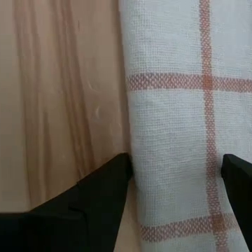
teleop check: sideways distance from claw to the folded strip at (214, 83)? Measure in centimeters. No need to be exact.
2 cm right.
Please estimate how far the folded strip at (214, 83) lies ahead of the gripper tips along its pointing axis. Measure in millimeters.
Roughly 14 mm.
